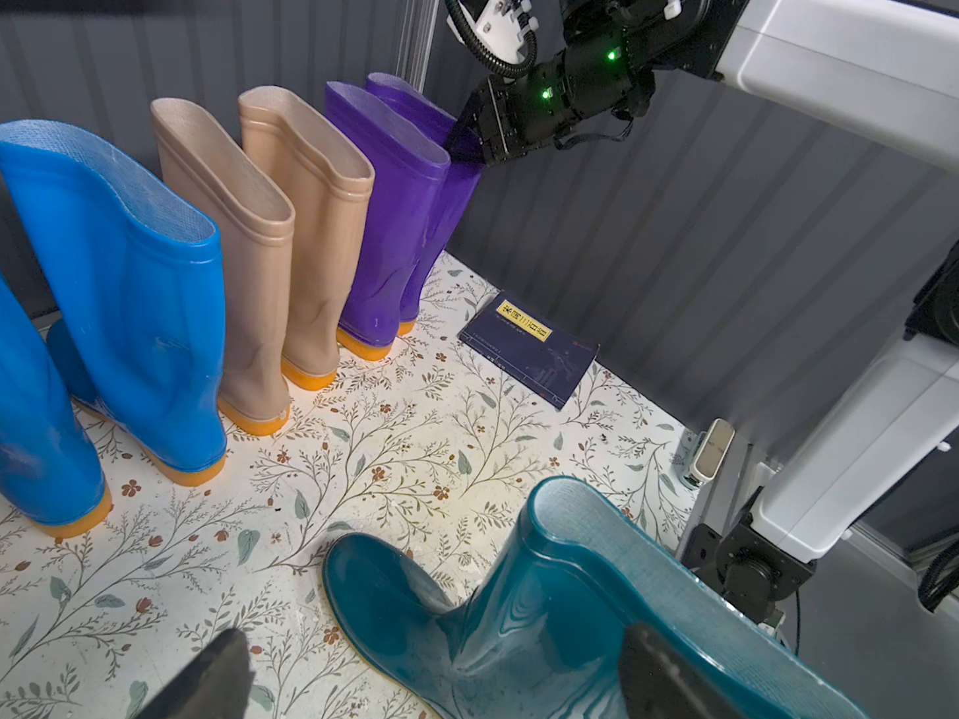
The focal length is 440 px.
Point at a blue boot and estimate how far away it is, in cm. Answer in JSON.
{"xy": [126, 245], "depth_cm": 27.8}
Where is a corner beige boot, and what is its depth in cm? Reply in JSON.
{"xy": [214, 177], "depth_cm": 30.8}
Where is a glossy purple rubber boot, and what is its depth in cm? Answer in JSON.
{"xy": [412, 163], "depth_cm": 41.2}
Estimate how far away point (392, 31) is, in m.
0.700
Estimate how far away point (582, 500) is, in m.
0.205
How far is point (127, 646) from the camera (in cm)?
35.4
